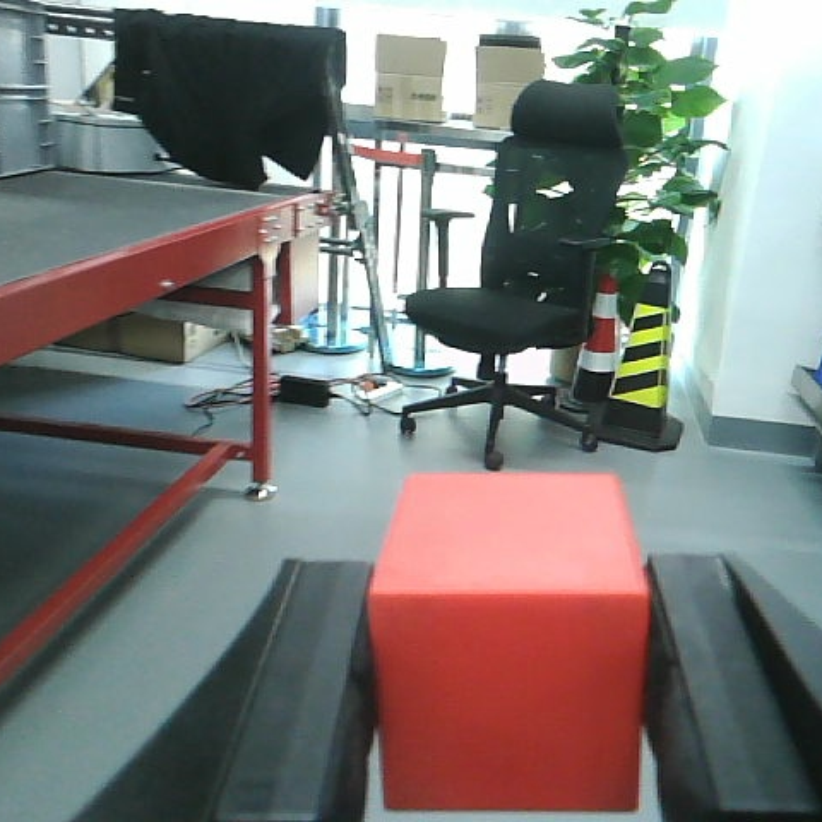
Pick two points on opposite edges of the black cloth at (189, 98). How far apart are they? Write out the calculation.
Real size ≈ 59.3 cm
Opposite edges: (116, 91), (327, 112)
Size in the image = √((327 − 116)² + (112 − 91)²) = 212 px
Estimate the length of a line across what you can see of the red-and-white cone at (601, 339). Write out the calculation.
Real size ≈ 47.1 cm
Opposite edges: (588, 402), (615, 280)
Size in the image = √((615 − 588)² + (402 − 280)²) = 125 px
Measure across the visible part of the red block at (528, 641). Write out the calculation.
Real size ≈ 3.0 cm
Opposite edges: (374, 641), (646, 641)
Size in the image = 646 − 374 = 272 px
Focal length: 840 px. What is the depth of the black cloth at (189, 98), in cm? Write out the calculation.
Distance from the camera = focal length × real size ÷ size in the image = 840 × 59.3 ÷ 212 = 235.0 cm
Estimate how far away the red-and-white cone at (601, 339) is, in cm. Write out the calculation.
Distance from the camera = focal length × real size ÷ size in the image = 840 × 47.1 ÷ 125 = 316.5 cm
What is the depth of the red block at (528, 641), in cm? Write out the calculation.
Distance from the camera = focal length × real size ÷ size in the image = 840 × 3.0 ÷ 272 = 9.3 cm
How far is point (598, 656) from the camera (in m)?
0.095
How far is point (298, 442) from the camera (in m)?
2.676
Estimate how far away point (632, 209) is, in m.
3.200
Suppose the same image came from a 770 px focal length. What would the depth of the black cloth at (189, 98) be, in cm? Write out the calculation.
Distance from the camera = focal length × real size ÷ size in the image = 770 × 59.3 ÷ 212 = 215.4 cm
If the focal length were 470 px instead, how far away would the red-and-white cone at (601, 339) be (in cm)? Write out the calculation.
Distance from the camera = focal length × real size ÷ size in the image = 470 × 47.1 ÷ 125 = 177.1 cm
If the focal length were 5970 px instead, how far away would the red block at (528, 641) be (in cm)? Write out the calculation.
Distance from the camera = focal length × real size ÷ size in the image = 5970 × 3.0 ÷ 272 = 65.8 cm
